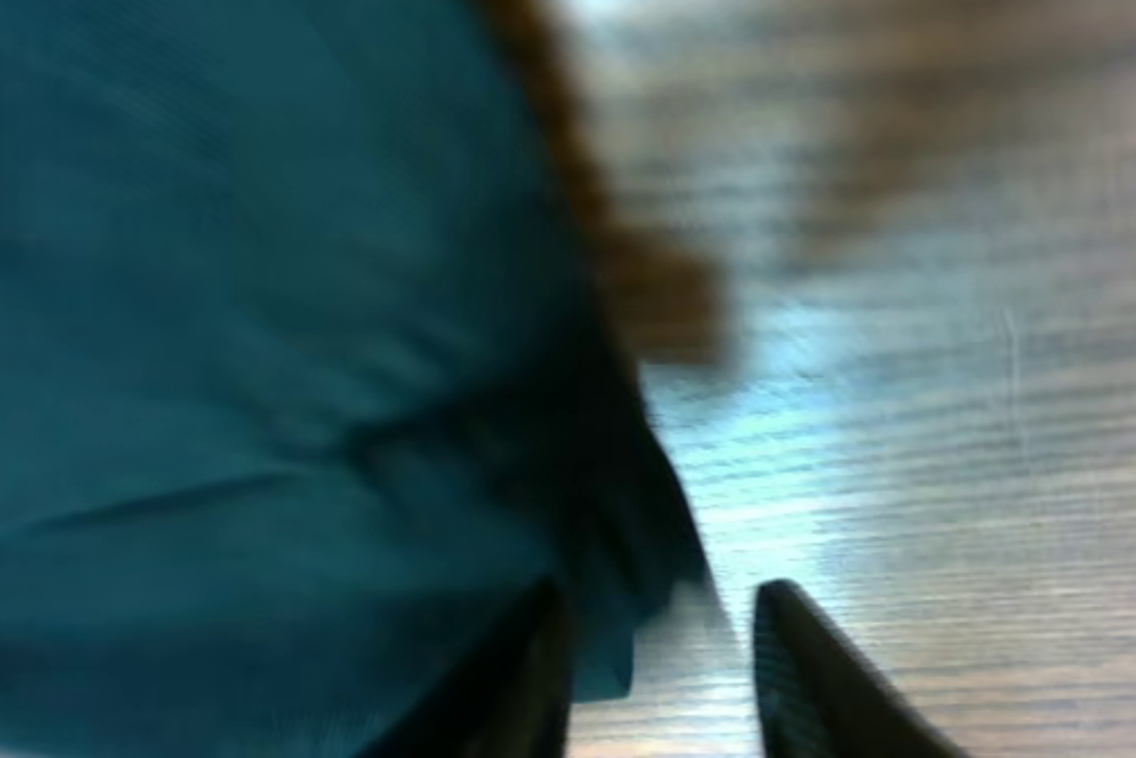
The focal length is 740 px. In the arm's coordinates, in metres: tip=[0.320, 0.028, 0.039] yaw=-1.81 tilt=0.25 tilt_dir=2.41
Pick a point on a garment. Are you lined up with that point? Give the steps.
Garment: pixel (297, 440)
Going straight down, the gripper lands at: (692, 390)
Offset right in the image: about -0.073 m
Offset up in the image: about -0.010 m
Image right, in the arm's axes = (cos(yaw), sin(yaw)) = (cos(-1.81), sin(-1.81)) = (-0.237, -0.972)
Image up, in the arm's axes = (-sin(yaw), cos(yaw)) = (0.972, -0.237)
Move = offset right * image right + offset up * image up = -0.073 * (-0.237, -0.972) + (-0.010) * (0.972, -0.237) = (0.008, 0.073) m
Goal = tip + move = (0.320, 0.028) + (0.008, 0.073) = (0.328, 0.101) m
Length of the move = sqrt(0.008^2 + 0.073^2) = 0.073 m
Lined up (within 0.02 m)? 0.073 >= 0.02, so no
